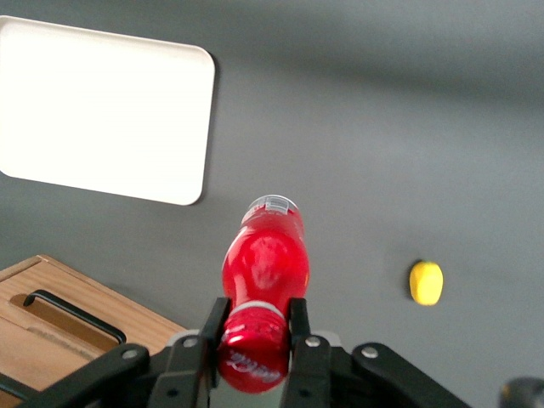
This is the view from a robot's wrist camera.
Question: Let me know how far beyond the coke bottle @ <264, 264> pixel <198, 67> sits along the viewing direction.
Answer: 39.0cm

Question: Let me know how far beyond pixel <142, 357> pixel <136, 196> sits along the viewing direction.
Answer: 48.9cm

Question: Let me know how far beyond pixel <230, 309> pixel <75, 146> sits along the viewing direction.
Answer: 43.0cm

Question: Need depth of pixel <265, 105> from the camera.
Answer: 55.4cm

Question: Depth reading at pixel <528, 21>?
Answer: 51.6cm

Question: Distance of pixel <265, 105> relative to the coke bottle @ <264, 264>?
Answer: 44.6cm

